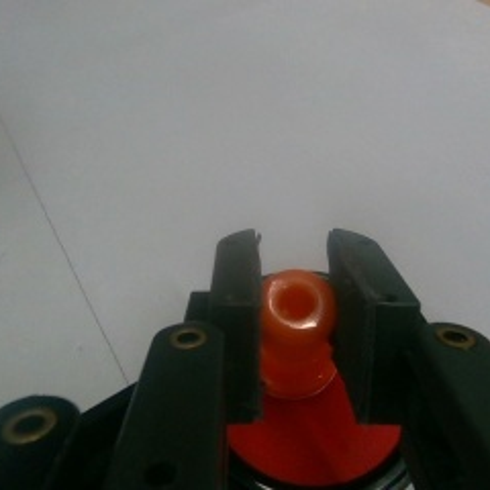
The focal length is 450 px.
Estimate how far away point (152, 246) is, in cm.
16.5
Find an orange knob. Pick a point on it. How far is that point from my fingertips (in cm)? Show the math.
Where the fingertips would meet: pixel (289, 270), depth ≈ 11.2 cm
Orange knob: pixel (299, 307), depth ≈ 9.3 cm
Ahead = object depth - fingertip depth = 9.3 - 11.2 = -1.9 cm
Right of the fingertips ≈ 0.1 cm
Down from the fingertips ≈ 0.7 cm
Total distance = sqrt(ahead^2 + right^2 + down^2) = sqrt((-1.9)^2 + 0.1^2 + 0.7^2) = 2.0 cm
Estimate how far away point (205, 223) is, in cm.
17.2
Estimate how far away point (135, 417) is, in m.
0.054
